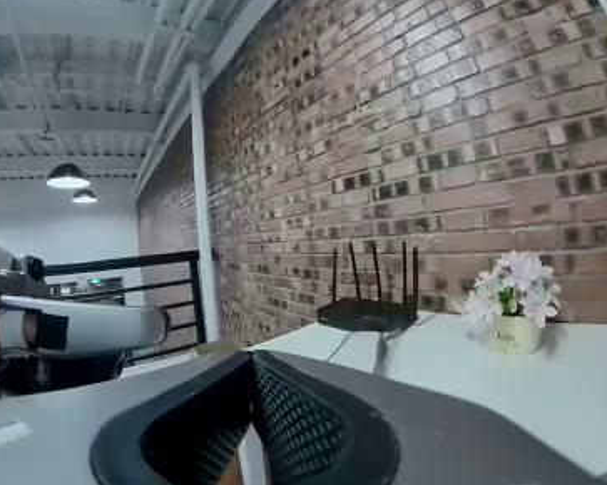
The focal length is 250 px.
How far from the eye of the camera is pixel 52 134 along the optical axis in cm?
187.8

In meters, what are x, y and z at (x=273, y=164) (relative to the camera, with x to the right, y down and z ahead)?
(-0.153, -0.414, 1.295)

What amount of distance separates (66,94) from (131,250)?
111.51 inches

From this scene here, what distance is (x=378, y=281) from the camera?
2.740ft

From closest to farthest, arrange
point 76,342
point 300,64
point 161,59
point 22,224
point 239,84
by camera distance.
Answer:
point 76,342, point 300,64, point 239,84, point 161,59, point 22,224

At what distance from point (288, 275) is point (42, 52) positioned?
294.3 cm

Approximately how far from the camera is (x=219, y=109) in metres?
1.690

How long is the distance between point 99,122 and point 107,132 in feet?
0.578

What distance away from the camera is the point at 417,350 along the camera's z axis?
555 mm

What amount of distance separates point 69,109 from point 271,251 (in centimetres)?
325.5

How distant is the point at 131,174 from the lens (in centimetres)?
395.0

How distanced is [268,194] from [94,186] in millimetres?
4219

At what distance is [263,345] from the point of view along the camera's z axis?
648mm

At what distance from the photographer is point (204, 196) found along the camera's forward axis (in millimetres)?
1692

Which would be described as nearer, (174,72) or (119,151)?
(174,72)

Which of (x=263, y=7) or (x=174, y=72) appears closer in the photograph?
(x=263, y=7)

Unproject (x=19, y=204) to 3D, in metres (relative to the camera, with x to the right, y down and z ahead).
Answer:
(-4.732, -0.553, 2.583)

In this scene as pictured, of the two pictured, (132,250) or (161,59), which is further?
(132,250)

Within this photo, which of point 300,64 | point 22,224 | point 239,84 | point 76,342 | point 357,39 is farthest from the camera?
point 22,224

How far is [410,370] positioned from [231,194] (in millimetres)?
1496

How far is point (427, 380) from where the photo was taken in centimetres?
43.6

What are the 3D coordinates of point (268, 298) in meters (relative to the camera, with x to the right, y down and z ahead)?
(-0.196, 0.325, 1.438)

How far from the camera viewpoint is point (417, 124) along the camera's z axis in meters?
0.748
